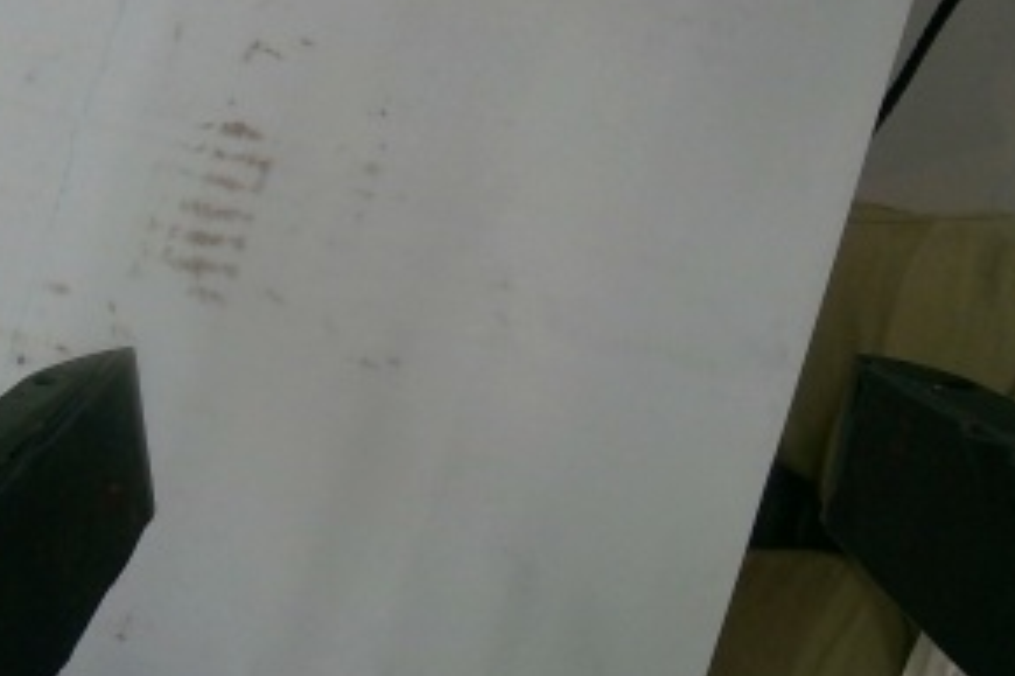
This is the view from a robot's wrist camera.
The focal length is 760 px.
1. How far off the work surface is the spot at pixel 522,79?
Its height is 0.000 m.
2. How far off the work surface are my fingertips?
The tips are 0.184 m up.
